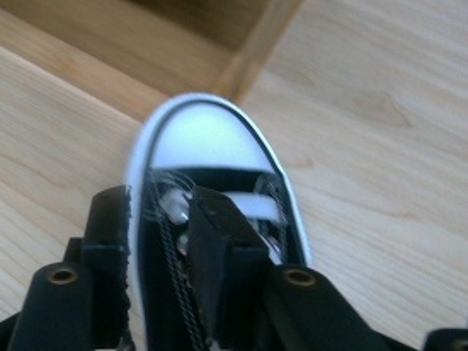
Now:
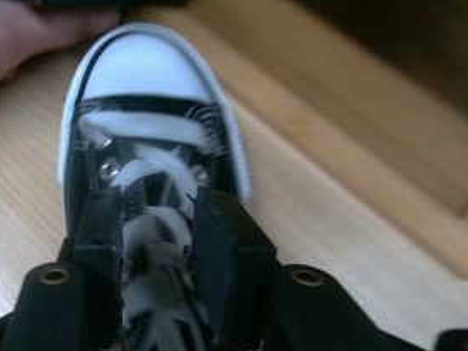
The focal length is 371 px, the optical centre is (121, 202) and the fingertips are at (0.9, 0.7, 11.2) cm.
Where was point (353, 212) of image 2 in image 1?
[121, 123]
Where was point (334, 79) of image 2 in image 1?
[94, 22]
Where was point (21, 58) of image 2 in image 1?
out of view
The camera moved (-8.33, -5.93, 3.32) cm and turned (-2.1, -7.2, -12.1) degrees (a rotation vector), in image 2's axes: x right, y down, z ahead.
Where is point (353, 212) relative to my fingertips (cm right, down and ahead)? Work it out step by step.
Same point in image 1: (121, 123)
Lens distortion: small
Without the rotation = (121, 123) rotated by (2.1, 7.2, 12.1) degrees = (186, 115)
Parallax in x = 186 - 353 = -167 px
Pixels from centre = 186 - 121 = 65 px
Depth = (focal length * move right - pixels from centre * move ahead) / parallax = (371 * (-8.33) - 65 * 3.32) / (-167) = (-3090.43 - 215.8) / (-167) = -3306.23 / (-167) = 19.8 cm
Right of the camera = (x - centre x) * depth / focal length = (353 - 121) * 19.8 / 371 = 12.4 cm
Down from the camera = (y - centre y) * depth / focal length = (212 - 202) * 19.8 / 371 = 0.5 cm
From the fingertips = (right, down, depth) - fingertips = (12.4, 0.5, 19.8) - (0.9, 0.7, 11.2) = (11.5, -0.2, 8.6) cm
Between the fingers? no
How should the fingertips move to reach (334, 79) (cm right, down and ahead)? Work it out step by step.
Same point in image 1: (94, 22)
Lens distortion: small
Without the rotation = (94, 22) rotated by (2.1, 7.2, 12.1) degrees = (181, 7)
Parallax in x = 181 - 334 = -153 px
Pixels from centre = 181 - 121 = 60 px
Depth = (focal length * move right - pixels from centre * move ahead) / parallax = (371 * (-8.33) - 60 * 3.32) / (-153) = (-3090.43 - 199.2) / (-153) = -3289.63 / (-153) = 21.5 cm
Right of the camera = (x - centre x) * depth / focal length = (334 - 121) * 21.5 / 371 = 12.3 cm
Down from the camera = (y - centre y) * depth / focal length = (79 - 202) * 21.5 / 371 = -7.1 cm
From the fingertips = (right, down, depth) - fingertips = (12.3, -7.1, 21.5) - (0.9, 0.7, 11.2) = (11.4, -7.8, 10.3) cm
Between the fingers? no
